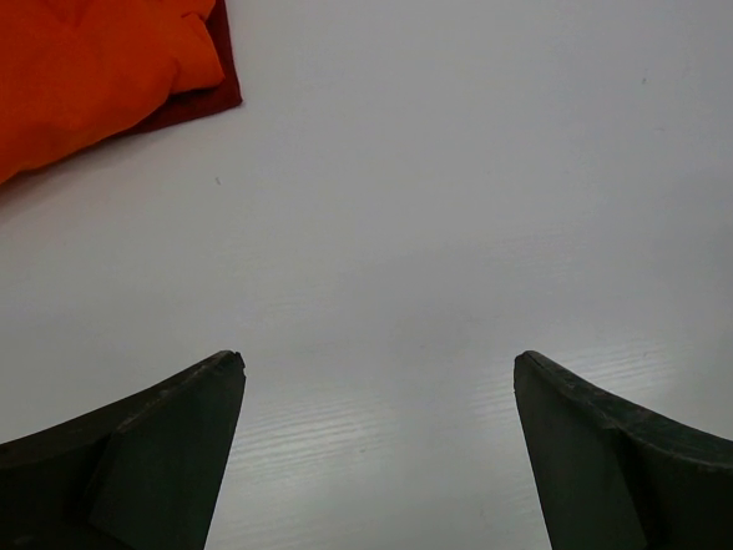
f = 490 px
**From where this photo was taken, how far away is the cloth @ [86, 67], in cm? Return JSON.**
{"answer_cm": 33.4}

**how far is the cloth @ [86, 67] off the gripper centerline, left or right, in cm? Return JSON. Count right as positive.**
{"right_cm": -20.9}

